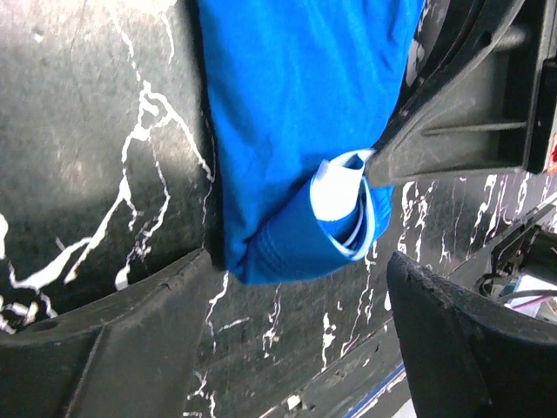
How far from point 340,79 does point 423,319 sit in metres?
0.100

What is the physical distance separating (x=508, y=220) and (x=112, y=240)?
41.8cm

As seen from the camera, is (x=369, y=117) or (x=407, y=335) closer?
(x=407, y=335)

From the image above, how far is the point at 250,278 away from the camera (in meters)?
0.157

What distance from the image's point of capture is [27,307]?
11.7 centimetres

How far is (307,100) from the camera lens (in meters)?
0.149

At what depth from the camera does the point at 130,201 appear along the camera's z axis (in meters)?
0.127

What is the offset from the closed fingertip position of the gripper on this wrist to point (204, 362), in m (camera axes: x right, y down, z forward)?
(-0.041, 0.049, 0.020)

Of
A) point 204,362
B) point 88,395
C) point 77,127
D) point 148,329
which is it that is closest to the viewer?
point 88,395

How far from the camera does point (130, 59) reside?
11.5 cm

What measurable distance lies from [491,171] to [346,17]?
0.341ft

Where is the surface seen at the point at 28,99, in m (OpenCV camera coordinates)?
(-0.065, -0.029, 0.102)

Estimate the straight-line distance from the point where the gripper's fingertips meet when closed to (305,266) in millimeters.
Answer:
5

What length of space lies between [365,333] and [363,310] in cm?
2.2

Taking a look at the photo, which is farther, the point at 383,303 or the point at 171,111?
the point at 383,303

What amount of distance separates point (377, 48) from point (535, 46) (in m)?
0.068

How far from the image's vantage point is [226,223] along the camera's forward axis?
0.493ft

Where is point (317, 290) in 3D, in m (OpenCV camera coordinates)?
(0.022, 0.045, 0.209)

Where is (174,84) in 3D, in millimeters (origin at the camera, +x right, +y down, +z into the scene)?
(-34, -41, 125)

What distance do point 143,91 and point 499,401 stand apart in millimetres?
121

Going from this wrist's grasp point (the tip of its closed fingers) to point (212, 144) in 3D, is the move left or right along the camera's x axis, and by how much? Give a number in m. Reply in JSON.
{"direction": "left", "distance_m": 0.032}

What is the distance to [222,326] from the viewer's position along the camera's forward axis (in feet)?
0.559

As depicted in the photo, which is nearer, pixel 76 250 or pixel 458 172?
pixel 76 250

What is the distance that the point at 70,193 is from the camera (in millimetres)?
115

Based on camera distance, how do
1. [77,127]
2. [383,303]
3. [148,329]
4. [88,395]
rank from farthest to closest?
1. [383,303]
2. [77,127]
3. [148,329]
4. [88,395]

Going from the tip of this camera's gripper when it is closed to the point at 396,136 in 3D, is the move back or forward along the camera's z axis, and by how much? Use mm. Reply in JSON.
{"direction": "forward", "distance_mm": 25}

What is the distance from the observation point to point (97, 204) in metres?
0.121
